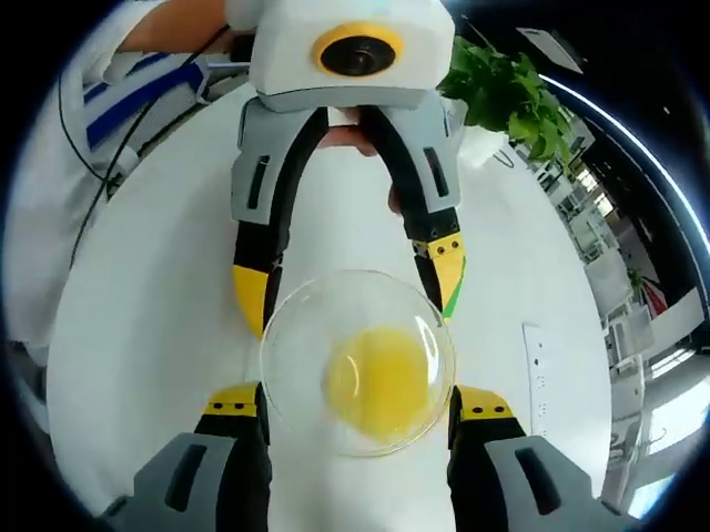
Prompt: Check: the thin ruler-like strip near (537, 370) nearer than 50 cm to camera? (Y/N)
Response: Y

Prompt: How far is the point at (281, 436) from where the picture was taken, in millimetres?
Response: roughly 130 mm

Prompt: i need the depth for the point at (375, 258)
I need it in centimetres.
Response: roughly 23.7 cm

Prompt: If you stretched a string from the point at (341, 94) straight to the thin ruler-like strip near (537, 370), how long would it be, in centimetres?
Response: roughly 37.3 cm

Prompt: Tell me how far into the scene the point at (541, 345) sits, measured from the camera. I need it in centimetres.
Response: roughly 27.6 cm

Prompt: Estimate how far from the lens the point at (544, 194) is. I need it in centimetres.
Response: roughly 76.1 cm

